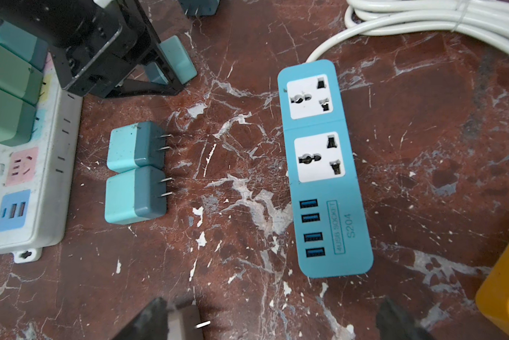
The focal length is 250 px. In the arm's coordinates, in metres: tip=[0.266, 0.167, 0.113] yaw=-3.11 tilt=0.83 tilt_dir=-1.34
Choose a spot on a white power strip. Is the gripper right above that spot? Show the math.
White power strip: pixel (18, 223)
Spot straight below the gripper: (300, 287)
Gap right in the picture: about -0.255 m
Gap up in the picture: about 0.046 m
Picture right, in the arm's axes = (cos(yaw), sin(yaw)) = (cos(-3.11), sin(-3.11)) = (-1.000, -0.032)
Picture up, in the arm's axes = (-sin(yaw), cos(yaw)) = (0.032, -1.000)
Move = gap right * picture right + gap up * picture up = -0.255 * (-1.000, -0.032) + 0.046 * (0.032, -1.000) = (0.256, -0.038) m
Target = tip + move = (0.266, 0.167) + (0.256, -0.038) = (0.522, 0.129) m
Distance to move = sqrt(0.256^2 + (-0.038)^2) = 0.259 m
Lined up (within 0.02 m)? 0.259 >= 0.02, so no
